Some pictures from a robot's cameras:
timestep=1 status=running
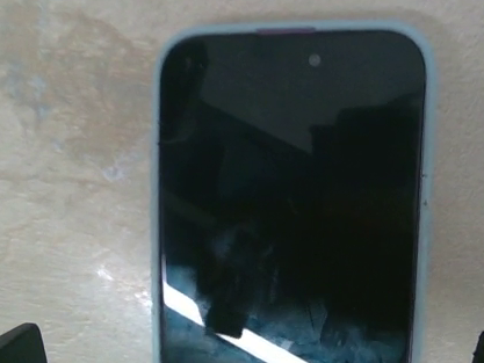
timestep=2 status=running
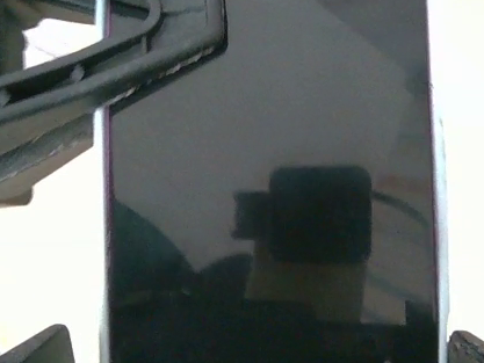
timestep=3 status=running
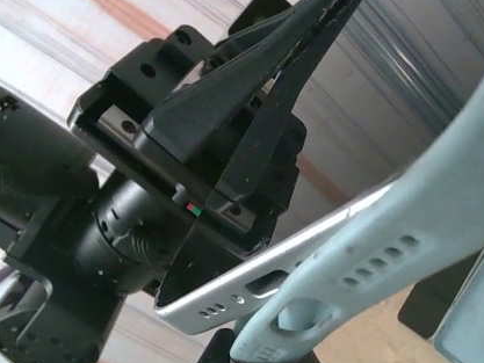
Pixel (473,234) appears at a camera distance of 4.9 centimetres.
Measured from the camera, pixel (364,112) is 78.9 centimetres away.
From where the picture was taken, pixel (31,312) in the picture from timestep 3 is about 24.8 centimetres away.
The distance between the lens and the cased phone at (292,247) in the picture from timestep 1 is 12.5 centimetres.
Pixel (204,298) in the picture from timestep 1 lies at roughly 13.3 centimetres from the camera.
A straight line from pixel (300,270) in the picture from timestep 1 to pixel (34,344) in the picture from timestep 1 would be 6.7 centimetres long.
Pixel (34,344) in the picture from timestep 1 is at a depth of 9.0 centimetres.
